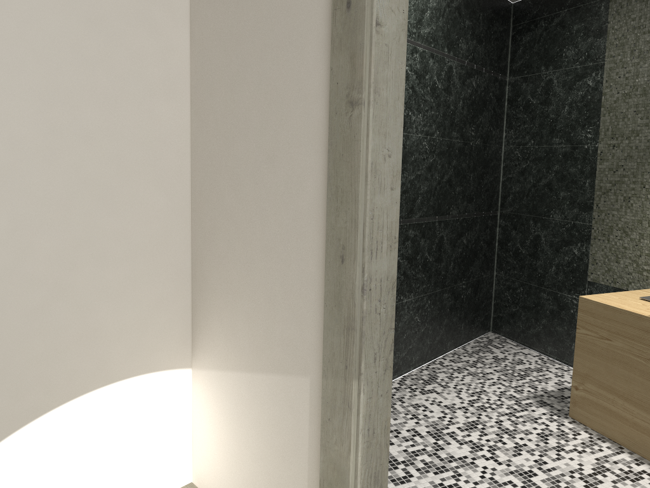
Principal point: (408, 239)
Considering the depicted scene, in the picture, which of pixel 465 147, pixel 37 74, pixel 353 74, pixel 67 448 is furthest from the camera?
pixel 465 147

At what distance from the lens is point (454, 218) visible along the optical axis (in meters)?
4.17

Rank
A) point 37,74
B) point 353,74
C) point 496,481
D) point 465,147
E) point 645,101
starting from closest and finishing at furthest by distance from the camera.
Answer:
1. point 353,74
2. point 37,74
3. point 496,481
4. point 645,101
5. point 465,147

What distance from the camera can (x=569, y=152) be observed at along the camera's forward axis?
13.4 ft

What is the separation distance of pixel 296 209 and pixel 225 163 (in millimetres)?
476

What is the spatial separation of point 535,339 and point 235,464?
2.85m

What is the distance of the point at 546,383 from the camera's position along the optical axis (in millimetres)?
3783

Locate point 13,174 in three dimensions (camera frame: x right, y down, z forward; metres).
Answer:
(-1.25, -0.21, 1.75)

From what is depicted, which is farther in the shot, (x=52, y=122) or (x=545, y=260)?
(x=545, y=260)

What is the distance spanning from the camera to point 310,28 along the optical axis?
1664 millimetres

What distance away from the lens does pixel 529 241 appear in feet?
14.7

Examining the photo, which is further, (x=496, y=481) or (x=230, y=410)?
(x=496, y=481)

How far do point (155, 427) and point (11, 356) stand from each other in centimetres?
66

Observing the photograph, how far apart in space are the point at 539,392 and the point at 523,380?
0.21 metres

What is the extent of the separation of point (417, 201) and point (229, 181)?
181 cm

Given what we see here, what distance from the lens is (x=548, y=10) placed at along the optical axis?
4236mm

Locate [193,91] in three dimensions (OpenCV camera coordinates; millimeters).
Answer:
(-857, -590, 2213)

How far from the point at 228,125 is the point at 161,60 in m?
0.40

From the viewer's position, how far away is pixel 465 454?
2789 mm

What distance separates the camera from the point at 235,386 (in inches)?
83.6

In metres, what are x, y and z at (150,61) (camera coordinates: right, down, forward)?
(-0.97, -0.67, 2.08)

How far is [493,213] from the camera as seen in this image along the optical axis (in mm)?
4724
